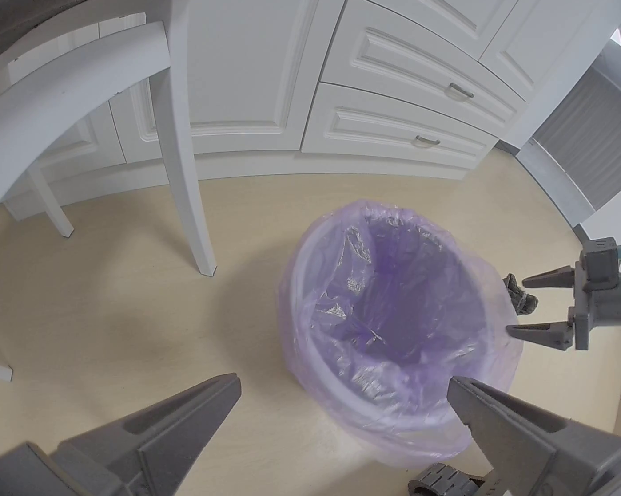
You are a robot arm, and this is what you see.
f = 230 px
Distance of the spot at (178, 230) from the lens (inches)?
Approximately 18.3 inches
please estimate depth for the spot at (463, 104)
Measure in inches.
Approximately 21.0 inches
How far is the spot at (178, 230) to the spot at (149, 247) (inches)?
Approximately 2.8 inches
